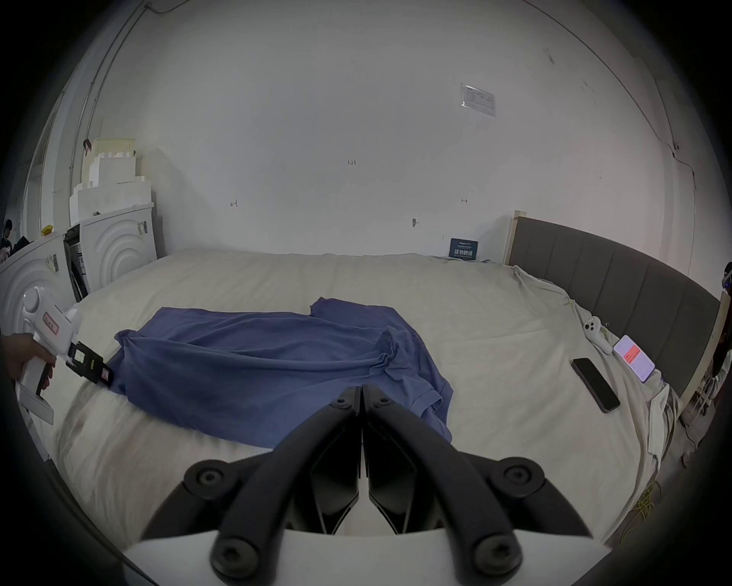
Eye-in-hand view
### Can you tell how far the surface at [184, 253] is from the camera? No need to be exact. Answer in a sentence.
The distance from the camera to the surface at [184, 253] is 909 mm.

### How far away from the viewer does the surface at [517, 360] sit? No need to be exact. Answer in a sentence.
Relative to the camera, the surface at [517, 360] sits at a depth of 357 mm.

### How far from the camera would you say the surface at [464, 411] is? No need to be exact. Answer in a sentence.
The camera sees the surface at [464, 411] at a depth of 267 mm.

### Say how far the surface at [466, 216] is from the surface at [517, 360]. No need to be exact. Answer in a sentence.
The direct distance between the surface at [466, 216] and the surface at [517, 360] works out to 917 mm.

